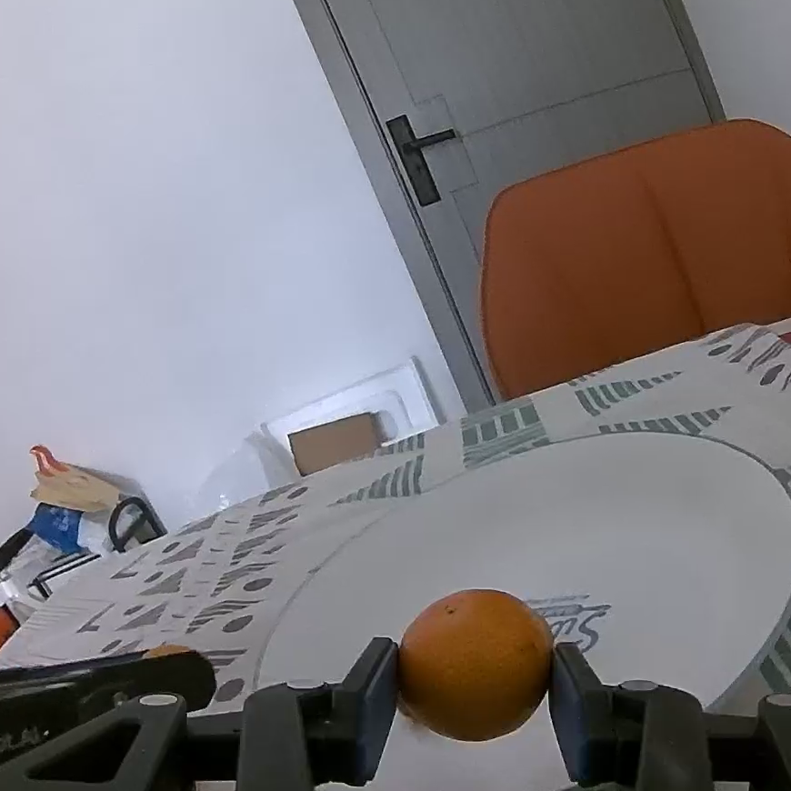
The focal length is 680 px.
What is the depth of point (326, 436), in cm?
177.2
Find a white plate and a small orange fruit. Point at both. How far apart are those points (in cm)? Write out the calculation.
White plate: at (657, 550), depth ≈ 26.5 cm
Small orange fruit: at (475, 653), depth ≈ 12.4 cm
Difference across the image ≈ 7.2 cm
Depth difference = 26.5 - 12.4 = 14.1 cm
Distance = √(difference across the image² + depth difference²) = √(7.2² + 14.1²) = 15.8 cm
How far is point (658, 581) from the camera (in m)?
0.25
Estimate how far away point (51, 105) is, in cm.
139.8
